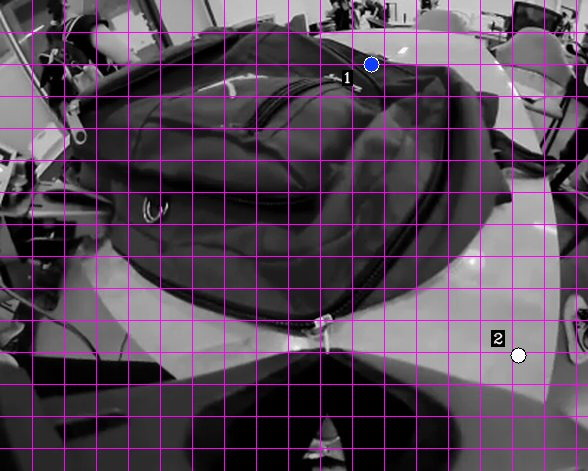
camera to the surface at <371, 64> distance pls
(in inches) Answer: 9.3 in.
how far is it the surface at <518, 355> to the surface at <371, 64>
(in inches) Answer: 12.9 in.
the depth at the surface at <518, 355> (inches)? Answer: 2.9 in.
